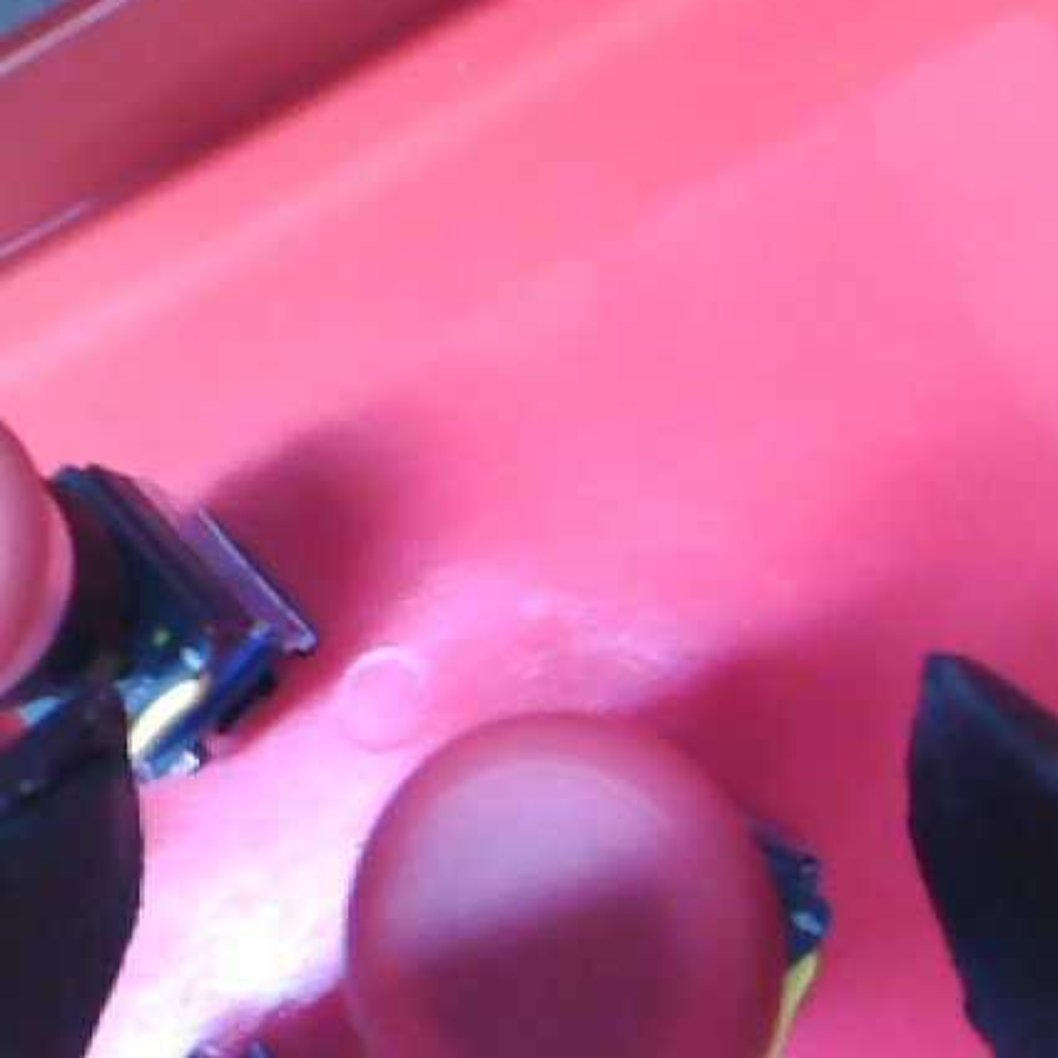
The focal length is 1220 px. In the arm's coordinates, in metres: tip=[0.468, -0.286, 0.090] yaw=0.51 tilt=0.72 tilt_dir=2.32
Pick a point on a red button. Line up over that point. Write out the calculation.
Red button: at (558, 884)
Spot straight below the gripper: (541, 769)
Gap right in the picture ≈ 0.004 m
Gap up in the picture ≈ -0.010 m
Picture right, in the arm's axes = (cos(yaw), sin(yaw)) = (cos(0.51), sin(0.51)) = (0.873, 0.488)
Picture up, in the arm's axes = (-sin(yaw), cos(yaw)) = (-0.488, 0.873)
Move = gap right * picture right + gap up * picture up = 0.004 * (0.873, 0.488) + (-0.010) * (-0.488, 0.873) = (0.008, -0.007) m
Goal = tip + move = (0.468, -0.286) + (0.008, -0.007) = (0.476, -0.293) m
Distance to move = sqrt(0.008^2 + (-0.007)^2) = 0.011 m
Lined up already (within 0.02 m)? 0.011 < 0.02, so yes
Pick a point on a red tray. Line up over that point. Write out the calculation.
Red tray: at (767, 287)
Spot straight below the gripper: (541, 769)
Gap right in the picture ≈ 0.025 m
Gap up in the picture ≈ 0.075 m
Picture right, in the arm's axes = (cos(yaw), sin(yaw)) = (cos(0.51), sin(0.51)) = (0.873, 0.488)
Picture up, in the arm's axes = (-sin(yaw), cos(yaw)) = (-0.488, 0.873)
Move = gap right * picture right + gap up * picture up = 0.025 * (0.873, 0.488) + 0.075 * (-0.488, 0.873) = (-0.015, 0.078) m
Goal = tip + move = (0.468, -0.286) + (-0.015, 0.078) = (0.453, -0.208) m
Distance to move = sqrt((-0.015)^2 + 0.078^2) = 0.079 m
Lined up already (within 0.02 m)? 0.079 >= 0.02, so no
